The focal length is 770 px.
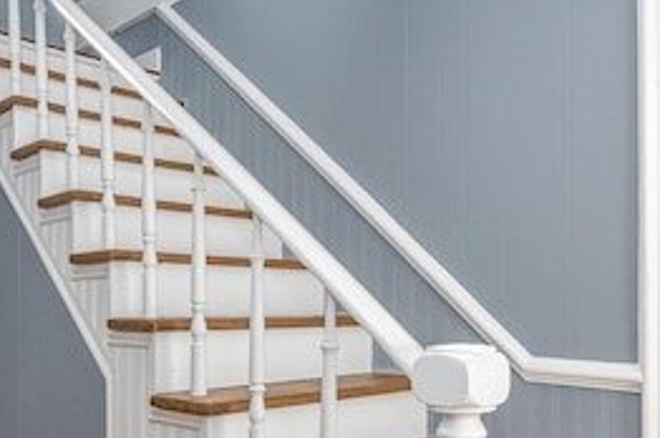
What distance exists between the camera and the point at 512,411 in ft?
7.23

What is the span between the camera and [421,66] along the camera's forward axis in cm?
255

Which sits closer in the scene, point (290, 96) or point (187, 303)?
point (187, 303)

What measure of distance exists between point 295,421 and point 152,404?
378 mm

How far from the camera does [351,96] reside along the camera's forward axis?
280 centimetres

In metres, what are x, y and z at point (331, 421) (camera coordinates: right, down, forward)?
(0.00, 0.41, 1.52)

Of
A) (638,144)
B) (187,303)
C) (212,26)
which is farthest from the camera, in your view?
(212,26)

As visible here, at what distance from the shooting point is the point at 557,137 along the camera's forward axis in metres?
2.15

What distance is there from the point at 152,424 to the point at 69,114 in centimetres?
112

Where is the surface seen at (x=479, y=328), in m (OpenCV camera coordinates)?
(0.45, 0.33, 2.27)

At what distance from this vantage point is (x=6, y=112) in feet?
9.60

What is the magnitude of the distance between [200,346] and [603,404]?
1.06 m

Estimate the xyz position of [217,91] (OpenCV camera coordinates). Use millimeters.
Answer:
(-473, -527, 3404)

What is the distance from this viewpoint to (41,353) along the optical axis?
258cm

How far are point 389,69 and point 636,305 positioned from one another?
1.17 metres

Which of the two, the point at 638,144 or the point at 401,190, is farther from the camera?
the point at 401,190

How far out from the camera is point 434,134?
2.48 metres

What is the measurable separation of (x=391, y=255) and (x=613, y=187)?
2.66ft

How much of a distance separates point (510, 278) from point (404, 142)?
62 cm

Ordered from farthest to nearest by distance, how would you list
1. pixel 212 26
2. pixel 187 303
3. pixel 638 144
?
pixel 212 26 > pixel 187 303 > pixel 638 144

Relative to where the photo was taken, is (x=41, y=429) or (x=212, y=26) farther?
(x=212, y=26)

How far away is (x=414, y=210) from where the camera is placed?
2.53 meters

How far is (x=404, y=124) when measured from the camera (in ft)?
8.49
